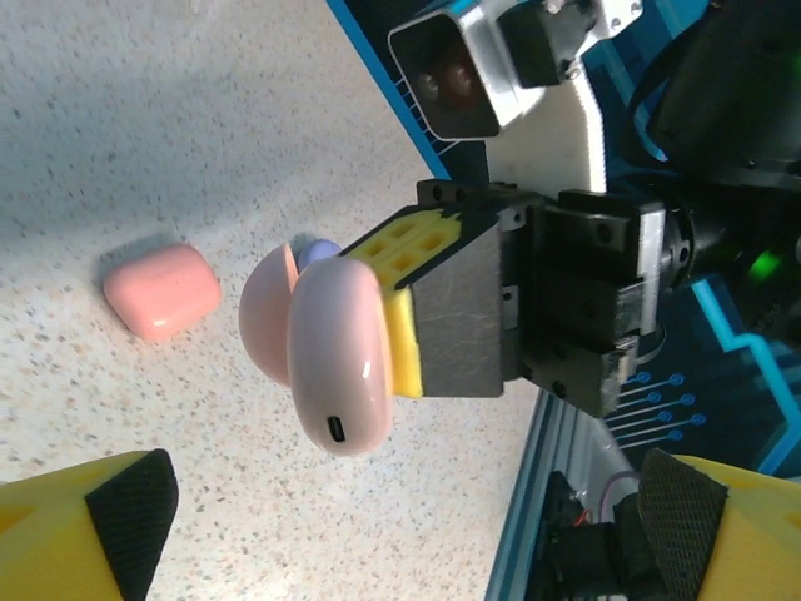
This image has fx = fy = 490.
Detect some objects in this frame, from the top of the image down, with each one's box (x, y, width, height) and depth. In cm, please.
1. pink rounded block: [104, 244, 118, 98]; 25.6 cm
2. pink rounded block: [239, 244, 59, 142]; 12.6 cm
3. pink rounded block: [288, 257, 105, 199]; 10.2 cm

